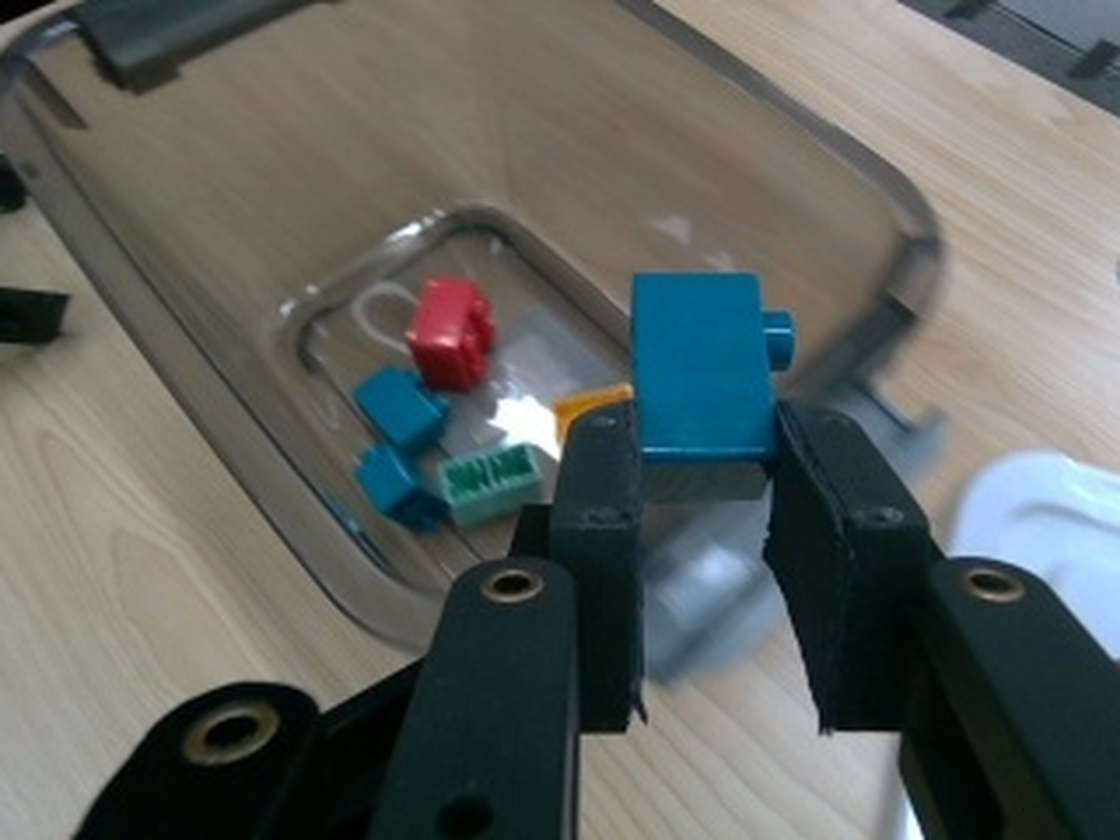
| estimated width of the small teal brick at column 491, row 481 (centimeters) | 3.3 |
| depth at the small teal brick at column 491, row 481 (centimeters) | 26.0 |
